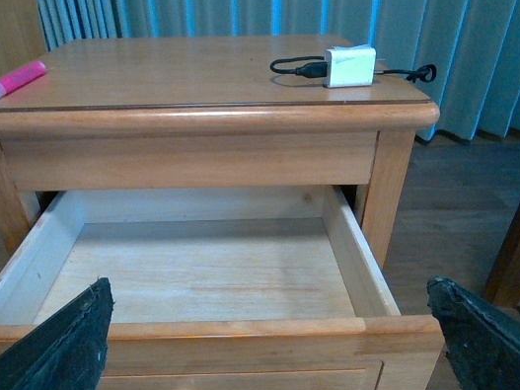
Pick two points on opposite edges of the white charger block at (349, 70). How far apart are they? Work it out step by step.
Actual size: about 3.8 cm
Edge pixels: (348, 47), (350, 86)
Size in pixels = sqrt((350 - 348)^2 + (86 - 47)^2) = 39 px
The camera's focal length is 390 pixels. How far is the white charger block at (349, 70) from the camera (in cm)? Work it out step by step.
Distance from the camera = focal length * actual size / size in pixels = 390 * 3.8 / 39 = 38.0 cm
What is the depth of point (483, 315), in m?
0.083
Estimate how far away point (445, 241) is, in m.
1.063
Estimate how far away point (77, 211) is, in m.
0.516
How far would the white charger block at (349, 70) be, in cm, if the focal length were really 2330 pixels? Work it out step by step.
Distance from the camera = focal length * actual size / size in pixels = 2330 * 3.8 / 39 = 227.0 cm
